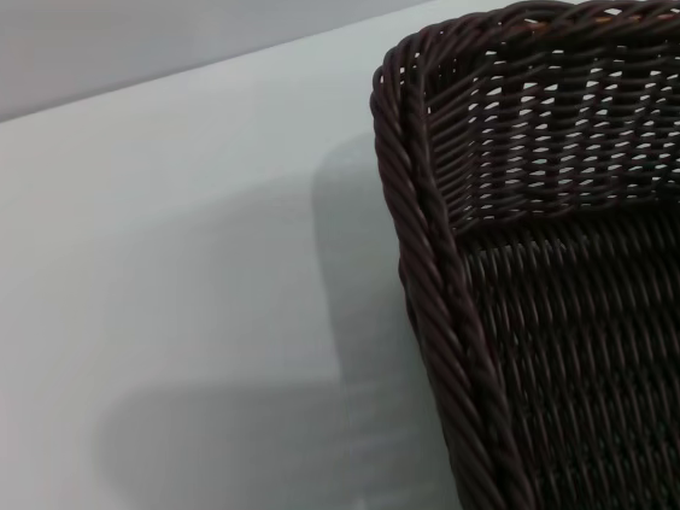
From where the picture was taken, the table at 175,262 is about 38 centimetres away.
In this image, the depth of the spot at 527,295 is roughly 36 centimetres.
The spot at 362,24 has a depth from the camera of 45 centimetres.
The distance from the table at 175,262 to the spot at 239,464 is 11 centimetres.
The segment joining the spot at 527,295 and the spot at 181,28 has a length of 23 centimetres.
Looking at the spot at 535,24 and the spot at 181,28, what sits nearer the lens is the spot at 535,24.
